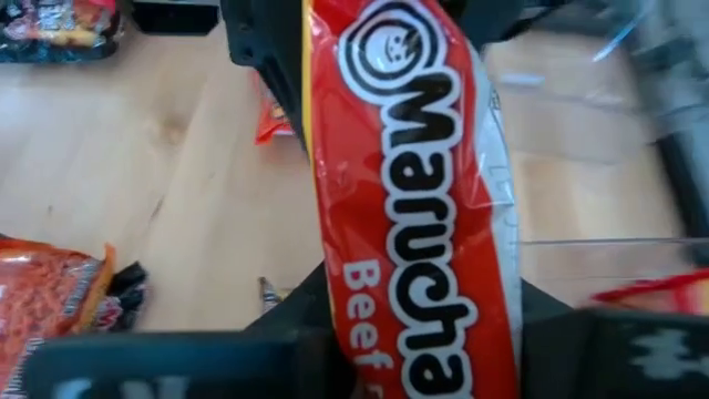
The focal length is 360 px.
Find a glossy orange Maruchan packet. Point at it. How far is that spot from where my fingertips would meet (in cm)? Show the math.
Where the fingertips would meet: at (387, 260), depth ≈ 10.9 cm
Glossy orange Maruchan packet: at (402, 126), depth ≈ 6.0 cm
Ahead = object depth − fingertip depth = 6.0 − 10.9 = -4.9 cm
Right of the fingertips ≈ -0.2 cm
Down from the fingertips ≈ -3.1 cm
Straight-line distance = √(ahead² + right² + down²) = √((-4.9)² + (-0.2)² + (-3.1)²) = 5.8 cm
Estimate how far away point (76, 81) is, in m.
0.364
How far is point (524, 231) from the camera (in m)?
0.326
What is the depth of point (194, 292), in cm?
28.4
